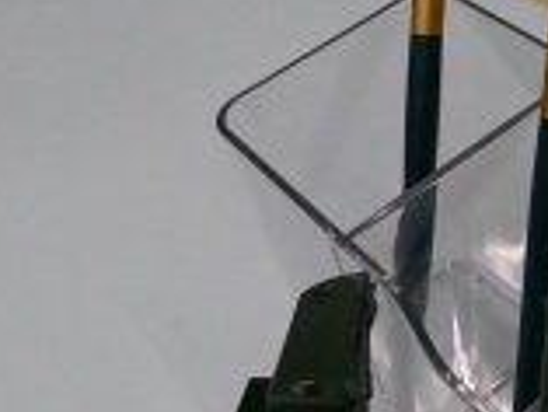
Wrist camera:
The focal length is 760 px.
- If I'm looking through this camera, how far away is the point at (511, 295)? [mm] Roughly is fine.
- 177 mm
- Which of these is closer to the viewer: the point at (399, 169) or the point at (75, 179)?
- the point at (399, 169)
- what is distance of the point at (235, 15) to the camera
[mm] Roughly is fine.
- 373 mm
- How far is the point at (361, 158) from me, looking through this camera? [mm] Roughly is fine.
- 187 mm
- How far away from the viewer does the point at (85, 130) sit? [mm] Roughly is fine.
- 342 mm
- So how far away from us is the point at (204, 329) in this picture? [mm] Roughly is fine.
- 251 mm
